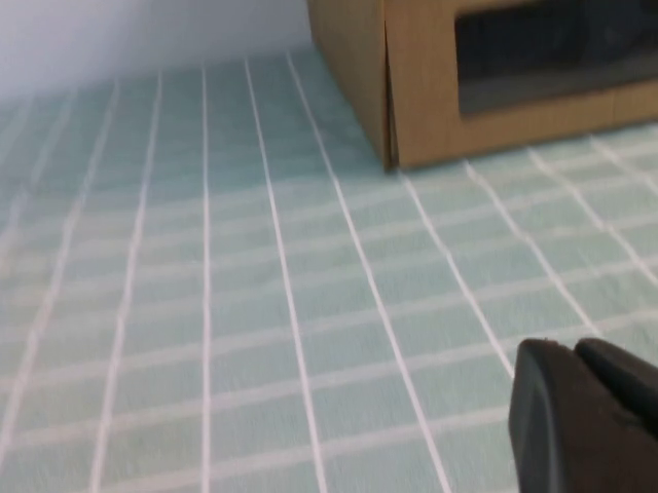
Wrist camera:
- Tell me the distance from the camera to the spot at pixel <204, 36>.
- 67.7cm.
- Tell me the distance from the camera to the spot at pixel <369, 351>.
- 30.9cm.
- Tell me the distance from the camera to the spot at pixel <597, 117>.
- 44.5cm.
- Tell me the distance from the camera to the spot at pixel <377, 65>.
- 40.5cm.
